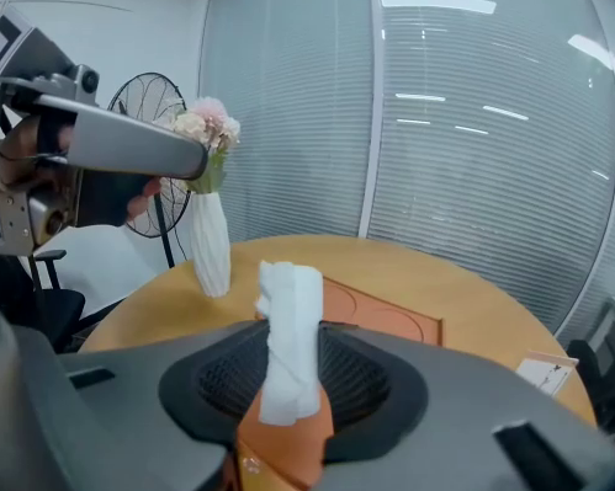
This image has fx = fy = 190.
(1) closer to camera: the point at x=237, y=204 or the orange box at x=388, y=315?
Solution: the orange box at x=388, y=315
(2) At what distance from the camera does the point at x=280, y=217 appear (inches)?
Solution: ~37.7in
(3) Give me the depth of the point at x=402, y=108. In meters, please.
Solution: ~0.542m
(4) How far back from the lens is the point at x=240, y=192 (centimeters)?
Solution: ~104.0cm
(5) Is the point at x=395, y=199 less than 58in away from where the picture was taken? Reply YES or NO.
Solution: YES
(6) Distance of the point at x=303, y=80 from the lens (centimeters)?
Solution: ~64.9cm
